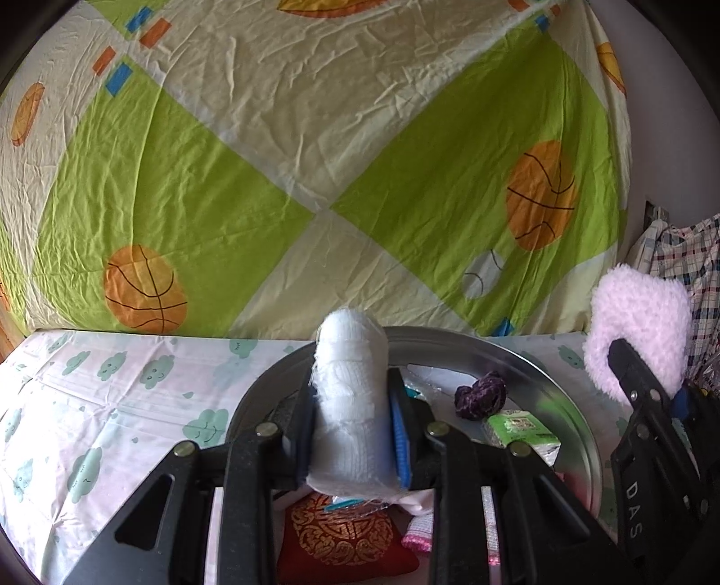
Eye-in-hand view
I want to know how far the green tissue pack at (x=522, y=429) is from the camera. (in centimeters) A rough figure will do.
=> ~17 cm.
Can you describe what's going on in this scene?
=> A black gripper holds a roll of white, gauze-like material above a round metal tray of assorted small items. The tray rests on a pale sheet with a green print, and a colourful patterned cloth hangs behind it. A second black gripper at the right is holding something pink and fluffy.
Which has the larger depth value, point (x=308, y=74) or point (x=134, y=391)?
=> Point (x=134, y=391).
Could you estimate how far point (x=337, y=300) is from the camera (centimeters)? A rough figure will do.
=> ~35 cm.
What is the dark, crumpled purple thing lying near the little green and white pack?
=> It looks like a dark purple scrunchie.
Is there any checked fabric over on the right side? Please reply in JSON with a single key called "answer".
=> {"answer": "yes"}
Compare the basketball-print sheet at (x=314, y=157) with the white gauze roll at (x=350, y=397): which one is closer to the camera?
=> The white gauze roll.
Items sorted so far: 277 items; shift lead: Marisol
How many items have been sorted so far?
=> So far, 277 items have been sorted.
